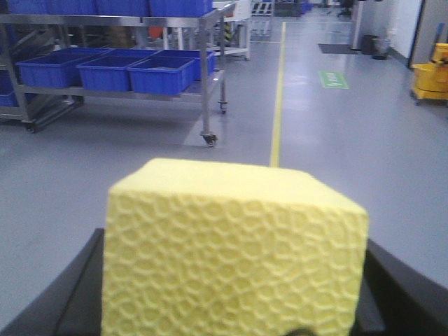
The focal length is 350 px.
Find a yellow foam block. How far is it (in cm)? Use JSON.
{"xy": [220, 248], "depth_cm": 7.3}
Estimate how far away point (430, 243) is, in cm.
156.7
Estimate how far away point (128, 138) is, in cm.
254.5
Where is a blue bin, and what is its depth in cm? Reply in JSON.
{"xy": [157, 75], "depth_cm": 225.4}
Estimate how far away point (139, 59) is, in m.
2.69
